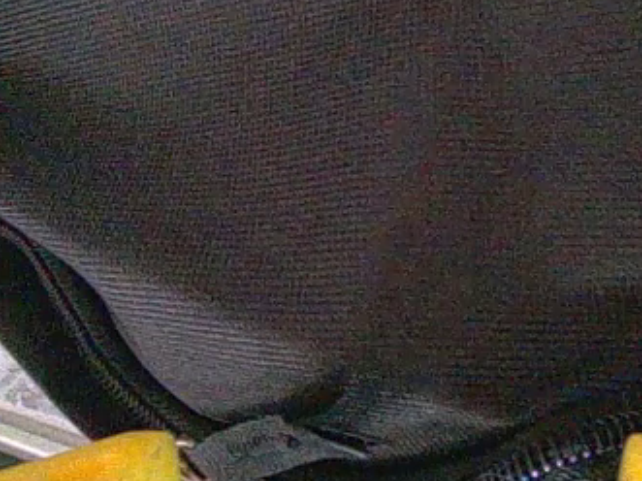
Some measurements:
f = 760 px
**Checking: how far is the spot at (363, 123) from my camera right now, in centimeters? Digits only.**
10.9

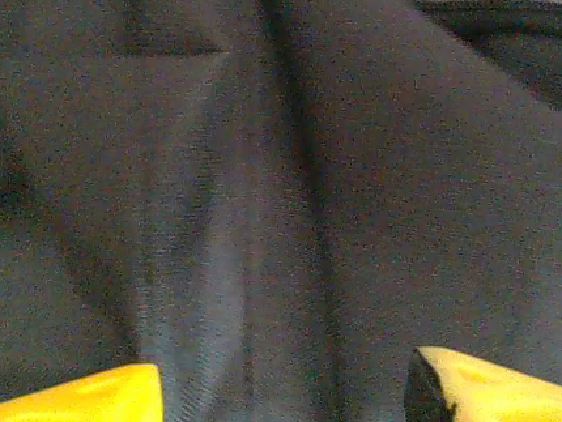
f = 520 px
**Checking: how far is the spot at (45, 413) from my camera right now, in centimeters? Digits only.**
7.2

